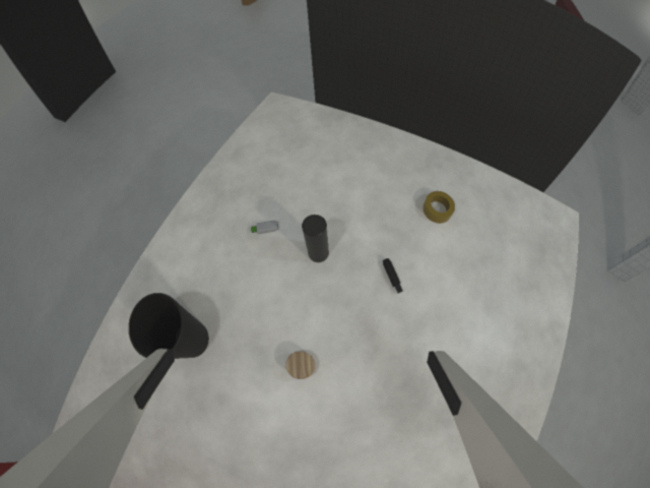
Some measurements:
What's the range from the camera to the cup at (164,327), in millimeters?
384 millimeters.
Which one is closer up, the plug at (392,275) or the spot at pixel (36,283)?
The plug at (392,275).
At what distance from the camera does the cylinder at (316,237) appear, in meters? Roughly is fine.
0.38 meters.
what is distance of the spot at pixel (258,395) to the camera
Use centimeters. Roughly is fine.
38 centimeters.
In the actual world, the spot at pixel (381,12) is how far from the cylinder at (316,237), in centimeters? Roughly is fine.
54 centimeters.
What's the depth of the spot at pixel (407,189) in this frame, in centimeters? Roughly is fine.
51 centimeters.
